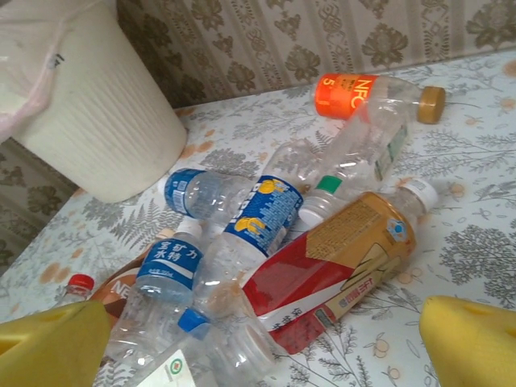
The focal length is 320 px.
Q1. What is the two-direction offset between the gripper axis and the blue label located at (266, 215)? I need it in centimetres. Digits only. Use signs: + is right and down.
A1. 0.6, 8.0

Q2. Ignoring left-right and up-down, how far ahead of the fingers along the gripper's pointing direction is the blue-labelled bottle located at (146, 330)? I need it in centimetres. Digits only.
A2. 17.1

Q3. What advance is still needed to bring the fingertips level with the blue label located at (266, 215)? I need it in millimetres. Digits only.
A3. 204

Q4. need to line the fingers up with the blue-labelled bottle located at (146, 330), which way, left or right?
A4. left

